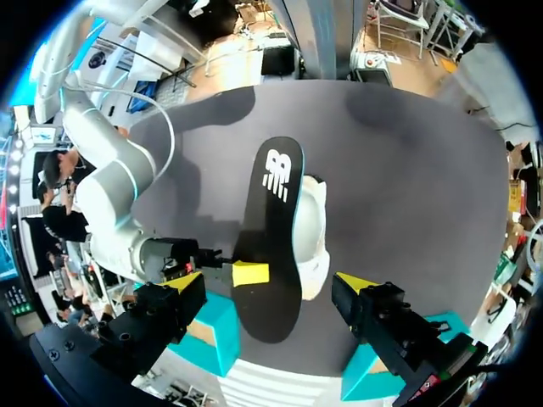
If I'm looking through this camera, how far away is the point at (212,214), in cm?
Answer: 49.6 centimeters
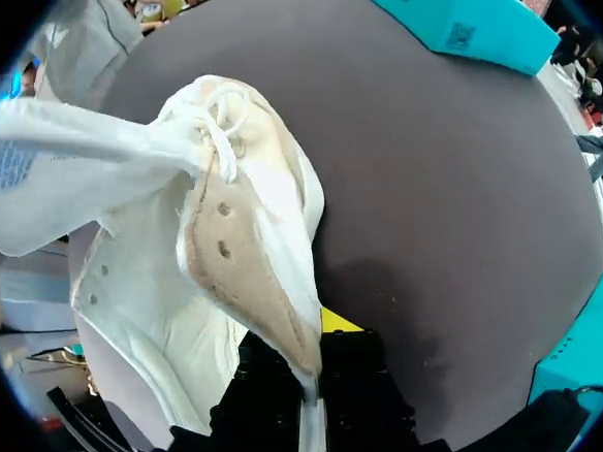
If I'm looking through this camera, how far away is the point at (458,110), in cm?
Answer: 15.8 centimeters
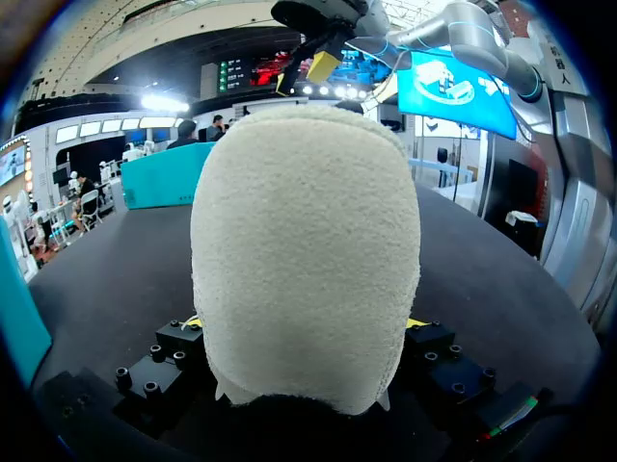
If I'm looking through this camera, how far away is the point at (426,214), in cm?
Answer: 35.5 centimeters
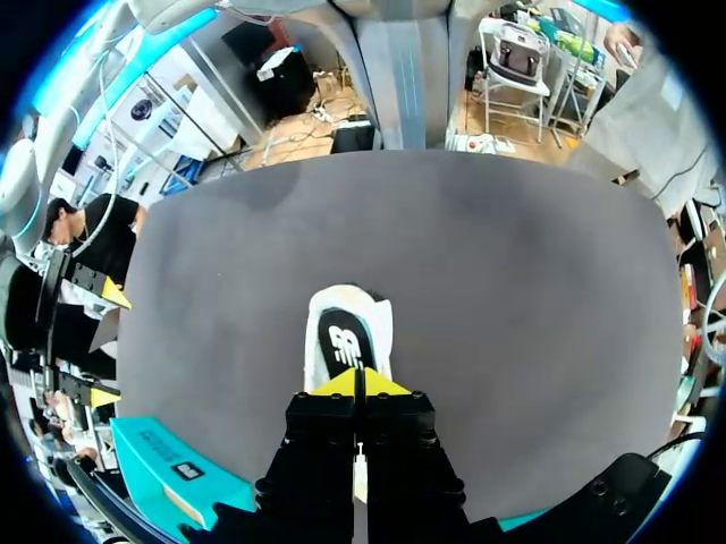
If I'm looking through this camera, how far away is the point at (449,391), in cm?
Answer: 27.3 centimeters
